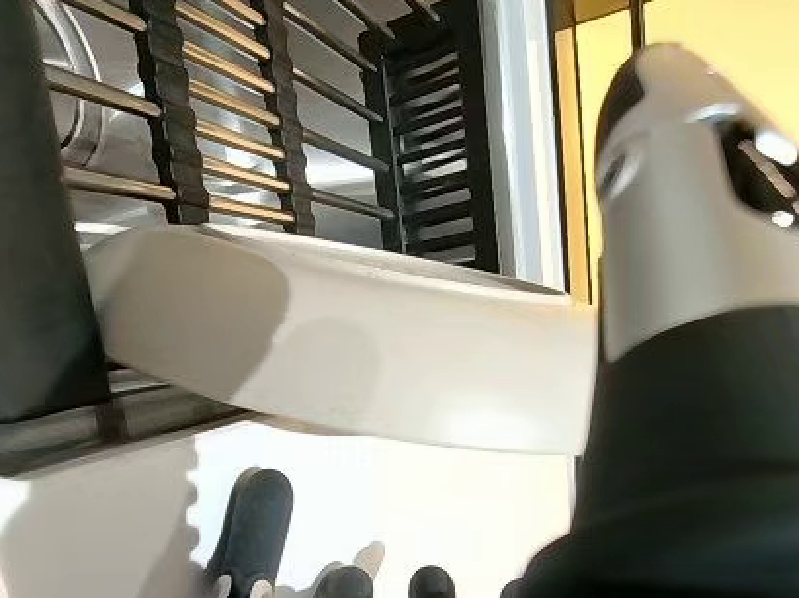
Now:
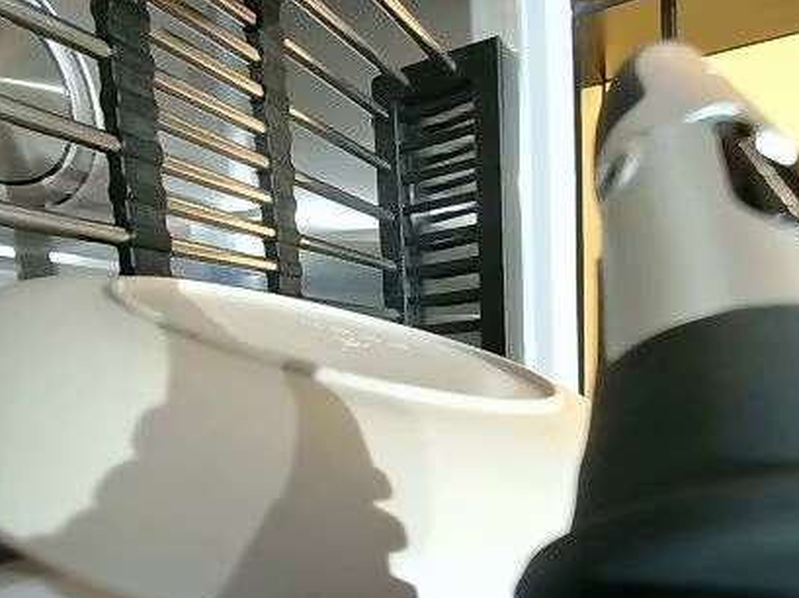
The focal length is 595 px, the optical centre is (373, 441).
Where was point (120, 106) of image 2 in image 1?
[158, 76]
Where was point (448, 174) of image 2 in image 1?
[436, 123]
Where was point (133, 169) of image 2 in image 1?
[172, 132]
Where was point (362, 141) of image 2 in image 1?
[354, 95]
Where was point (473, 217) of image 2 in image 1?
[463, 164]
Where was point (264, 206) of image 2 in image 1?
[278, 161]
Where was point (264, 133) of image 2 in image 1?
[273, 93]
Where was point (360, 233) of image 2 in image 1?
[358, 184]
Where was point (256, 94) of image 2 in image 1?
[264, 57]
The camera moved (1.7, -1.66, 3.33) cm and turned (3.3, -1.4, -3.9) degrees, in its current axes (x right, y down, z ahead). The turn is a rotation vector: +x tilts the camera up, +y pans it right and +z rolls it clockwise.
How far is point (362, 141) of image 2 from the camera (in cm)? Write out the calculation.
Same point in image 1: (354, 95)
Lens distortion: small
Corrected for the turn = (354, 95) rotated by (-3.3, 1.4, 3.9) degrees = (391, 139)
Shift in x = 391 - 362 = 29 px
Pixels from centre = 391 - 373 = 18 px
Depth = (focal length * move right - pixels from centre * move ahead) / shift = (595 * 1.7 - 18 * 3.33) / 29 = (1011.5 - 59.94) / 29 = 951.56 / 29 = 32.8 cm
